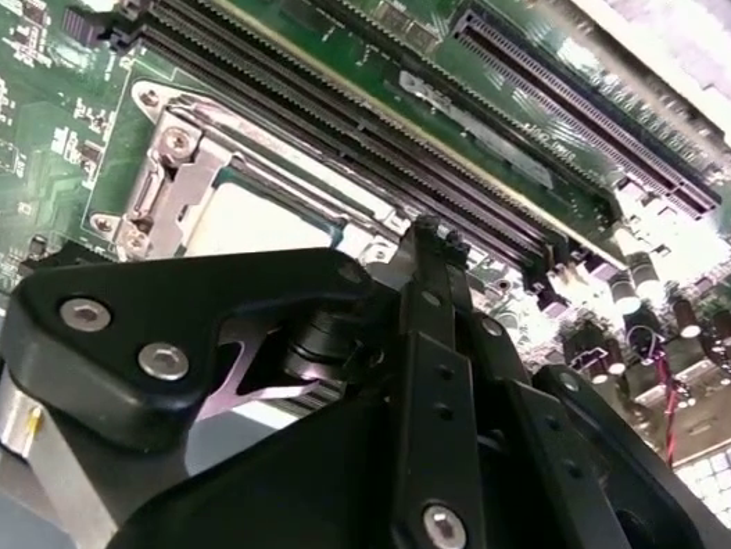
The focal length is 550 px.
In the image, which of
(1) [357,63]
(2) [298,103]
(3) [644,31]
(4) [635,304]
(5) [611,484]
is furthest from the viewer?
(4) [635,304]

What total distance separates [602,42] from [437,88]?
73mm

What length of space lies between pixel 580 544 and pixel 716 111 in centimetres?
6.0

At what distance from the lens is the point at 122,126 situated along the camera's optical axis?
0.546 ft

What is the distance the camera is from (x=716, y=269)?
0.573ft

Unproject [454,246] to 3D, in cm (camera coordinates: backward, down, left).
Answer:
(-15.0, -0.8, -2.4)

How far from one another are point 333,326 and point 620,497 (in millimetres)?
61

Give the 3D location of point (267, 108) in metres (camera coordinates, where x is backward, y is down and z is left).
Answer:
(-0.153, -0.045, 0.027)

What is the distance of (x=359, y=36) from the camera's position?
0.132 m

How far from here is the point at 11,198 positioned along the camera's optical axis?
7.51 inches

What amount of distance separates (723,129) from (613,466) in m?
0.060

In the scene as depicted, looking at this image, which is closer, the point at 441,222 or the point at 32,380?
the point at 32,380

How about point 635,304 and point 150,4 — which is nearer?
point 150,4

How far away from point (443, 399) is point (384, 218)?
3.89 inches

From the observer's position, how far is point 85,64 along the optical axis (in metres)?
0.155

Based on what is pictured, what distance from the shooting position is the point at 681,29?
0.067 meters

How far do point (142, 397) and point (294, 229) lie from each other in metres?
0.112

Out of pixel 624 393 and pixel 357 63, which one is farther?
pixel 624 393

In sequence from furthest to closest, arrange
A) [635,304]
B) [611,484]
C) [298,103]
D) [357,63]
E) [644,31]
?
[635,304] → [298,103] → [357,63] → [611,484] → [644,31]

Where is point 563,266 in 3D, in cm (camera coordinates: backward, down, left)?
(-16.4, -0.2, -6.0)

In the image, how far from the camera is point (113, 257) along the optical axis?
0.668 ft

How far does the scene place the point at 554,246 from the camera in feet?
0.555

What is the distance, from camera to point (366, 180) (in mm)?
167
